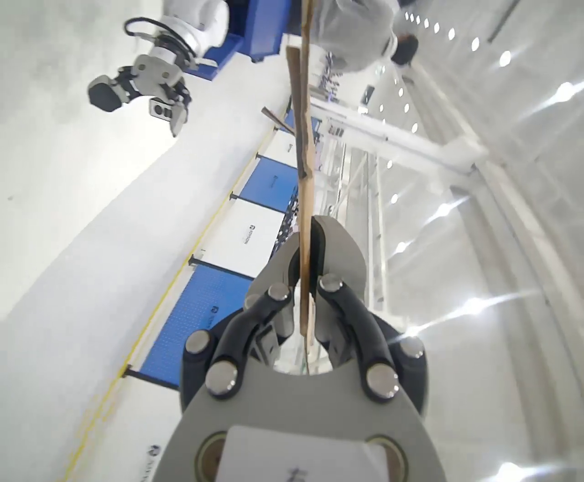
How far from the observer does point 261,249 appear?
3.870 m

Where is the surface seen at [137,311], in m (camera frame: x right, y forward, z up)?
(-1.784, 2.290, -0.885)

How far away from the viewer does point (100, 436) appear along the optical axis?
193.6 cm

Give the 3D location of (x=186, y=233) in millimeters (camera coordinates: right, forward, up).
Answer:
(-1549, 2960, -34)

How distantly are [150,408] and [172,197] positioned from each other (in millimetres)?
2325

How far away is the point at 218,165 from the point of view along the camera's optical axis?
3292mm

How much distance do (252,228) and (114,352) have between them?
103.22 inches

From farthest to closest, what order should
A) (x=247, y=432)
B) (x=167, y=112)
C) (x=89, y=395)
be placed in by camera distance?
(x=89, y=395)
(x=167, y=112)
(x=247, y=432)

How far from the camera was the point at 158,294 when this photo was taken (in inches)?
105.14

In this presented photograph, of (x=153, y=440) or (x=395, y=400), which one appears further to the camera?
(x=153, y=440)

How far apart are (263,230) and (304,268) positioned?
4.095m

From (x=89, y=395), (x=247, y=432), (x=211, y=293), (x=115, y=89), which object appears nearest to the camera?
(x=247, y=432)

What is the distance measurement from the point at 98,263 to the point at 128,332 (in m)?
1.146

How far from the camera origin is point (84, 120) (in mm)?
412

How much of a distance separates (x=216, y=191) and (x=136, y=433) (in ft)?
10.383

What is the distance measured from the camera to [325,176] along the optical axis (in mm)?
6626

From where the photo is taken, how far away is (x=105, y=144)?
1.591 ft

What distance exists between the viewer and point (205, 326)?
2.881 meters

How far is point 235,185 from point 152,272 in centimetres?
256.9

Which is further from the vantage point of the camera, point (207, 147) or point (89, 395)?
point (207, 147)

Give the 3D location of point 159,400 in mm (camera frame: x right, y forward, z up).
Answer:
(-1572, 2275, -1881)

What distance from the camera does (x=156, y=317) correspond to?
9.145 feet

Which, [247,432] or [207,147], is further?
[207,147]
